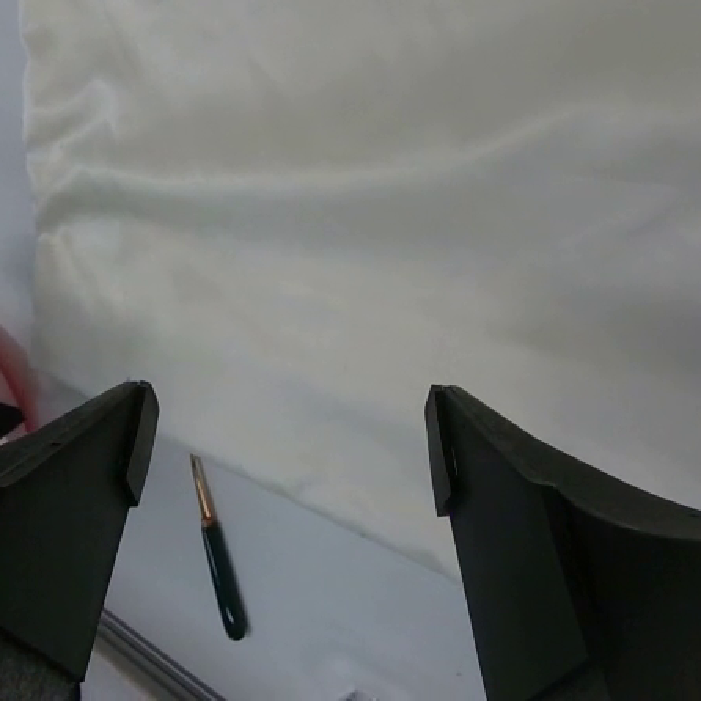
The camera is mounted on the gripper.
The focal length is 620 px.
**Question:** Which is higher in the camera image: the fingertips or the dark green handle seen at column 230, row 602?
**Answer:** In the camera image, the fingertips appear higher than the dark green handle seen at column 230, row 602.

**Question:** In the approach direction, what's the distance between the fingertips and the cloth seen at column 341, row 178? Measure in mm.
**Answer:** 156 millimeters along the approach axis.

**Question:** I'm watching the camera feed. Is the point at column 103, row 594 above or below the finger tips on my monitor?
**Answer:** The point at column 103, row 594 appears below the finger tips in the picture.

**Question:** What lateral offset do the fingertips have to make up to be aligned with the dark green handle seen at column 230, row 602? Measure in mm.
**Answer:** My estimate is 49 millimeters to the left.

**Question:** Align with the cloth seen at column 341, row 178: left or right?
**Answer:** It's right for the cloth seen at column 341, row 178.

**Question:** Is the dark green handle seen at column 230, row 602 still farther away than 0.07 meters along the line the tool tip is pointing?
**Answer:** no

